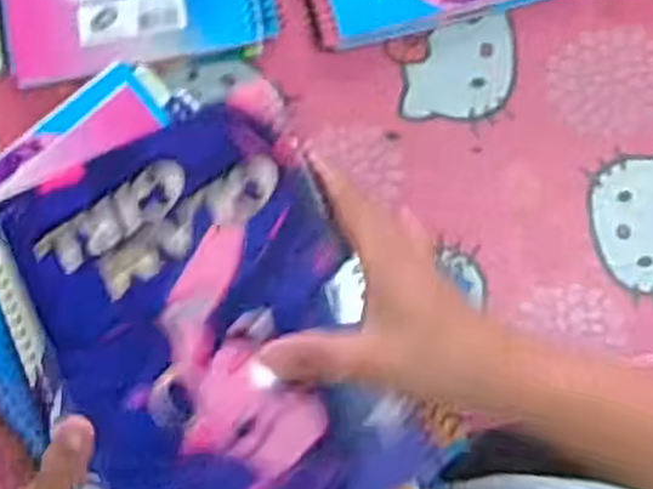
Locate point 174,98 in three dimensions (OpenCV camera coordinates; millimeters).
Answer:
(-86, -82, 517)

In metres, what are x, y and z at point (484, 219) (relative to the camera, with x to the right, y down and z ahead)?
(0.091, -0.015, 0.552)

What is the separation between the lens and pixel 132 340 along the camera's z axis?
16.92 inches

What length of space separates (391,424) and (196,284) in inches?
4.30

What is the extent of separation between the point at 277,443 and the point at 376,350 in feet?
0.211

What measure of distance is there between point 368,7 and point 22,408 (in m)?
0.287

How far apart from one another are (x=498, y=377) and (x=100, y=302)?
0.183 metres

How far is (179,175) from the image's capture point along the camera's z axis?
1.435 feet

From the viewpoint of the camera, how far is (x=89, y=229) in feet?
1.427

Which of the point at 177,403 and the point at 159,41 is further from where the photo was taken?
the point at 159,41

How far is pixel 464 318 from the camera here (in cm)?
41.7

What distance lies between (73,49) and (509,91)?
0.259 meters

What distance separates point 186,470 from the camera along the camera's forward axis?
42.5 centimetres

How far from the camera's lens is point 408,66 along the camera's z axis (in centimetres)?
55.6

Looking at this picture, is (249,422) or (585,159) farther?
(585,159)

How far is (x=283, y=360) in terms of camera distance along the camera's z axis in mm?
415

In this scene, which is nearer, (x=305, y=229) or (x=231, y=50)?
(x=305, y=229)

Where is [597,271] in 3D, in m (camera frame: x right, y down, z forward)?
(0.154, 0.015, 0.549)

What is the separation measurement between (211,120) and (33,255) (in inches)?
4.17

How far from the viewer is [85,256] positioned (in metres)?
0.434

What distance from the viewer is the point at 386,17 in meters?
0.533
